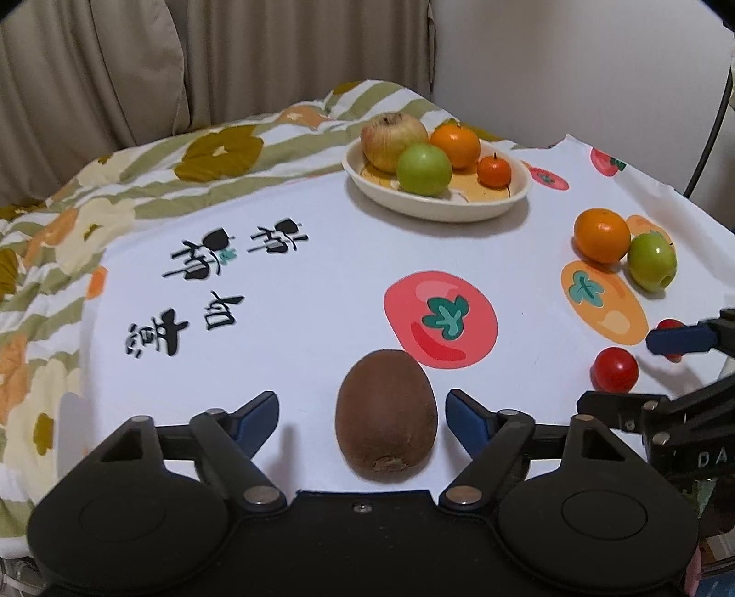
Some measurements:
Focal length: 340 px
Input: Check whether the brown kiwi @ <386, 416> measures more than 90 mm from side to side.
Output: no
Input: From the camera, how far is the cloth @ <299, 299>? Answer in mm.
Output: roughly 239 mm
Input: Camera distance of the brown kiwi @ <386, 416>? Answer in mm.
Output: roughly 146 mm
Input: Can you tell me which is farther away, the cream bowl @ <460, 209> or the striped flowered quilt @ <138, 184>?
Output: the striped flowered quilt
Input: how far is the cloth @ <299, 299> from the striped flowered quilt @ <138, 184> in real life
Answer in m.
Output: roughly 0.843 m
